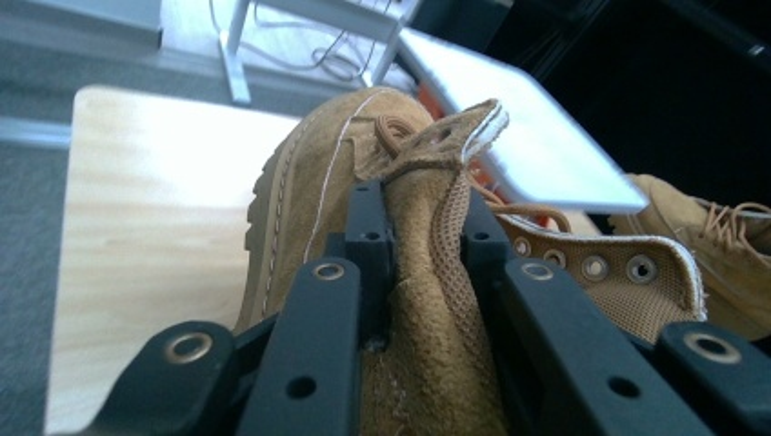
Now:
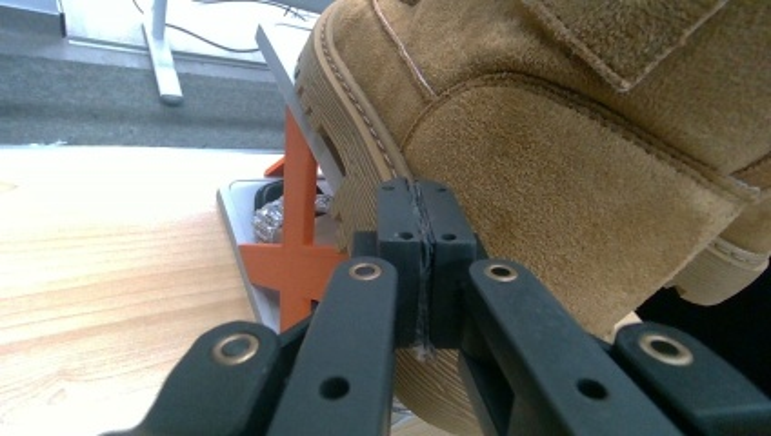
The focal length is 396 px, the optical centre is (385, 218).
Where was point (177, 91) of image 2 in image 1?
[246, 98]
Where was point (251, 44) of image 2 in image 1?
[308, 64]
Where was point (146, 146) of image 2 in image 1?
hidden
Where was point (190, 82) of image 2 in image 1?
[256, 91]
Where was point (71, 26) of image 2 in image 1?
[165, 39]
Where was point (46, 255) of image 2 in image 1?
[256, 167]
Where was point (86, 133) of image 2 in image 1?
hidden
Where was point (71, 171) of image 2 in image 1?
[258, 123]
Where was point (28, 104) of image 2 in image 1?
hidden
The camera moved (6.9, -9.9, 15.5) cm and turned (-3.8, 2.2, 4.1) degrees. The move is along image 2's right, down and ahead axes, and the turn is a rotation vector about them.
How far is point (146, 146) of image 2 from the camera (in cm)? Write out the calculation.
In image 1: hidden, so can't triangulate
Estimated depth ≈ 115.9 cm
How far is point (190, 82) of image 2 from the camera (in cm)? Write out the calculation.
In image 1: (256, 91)
Lens distortion: small
Without the rotation = (256, 91) rotated by (3.8, -2.2, -4.1) degrees = (226, 70)
Parallax in x = 226 - 190 = 36 px
Pixels from centre = 226 - 385 = -159 px
Depth = (focal length · move right - pixels from centre · move ahead) / parallax = (396 · 6.9 - (-159) · 15.5) / 36 = (2732.4 - (-2464.5)) / 36 = 5196.9 / 36 = 144.4 cm
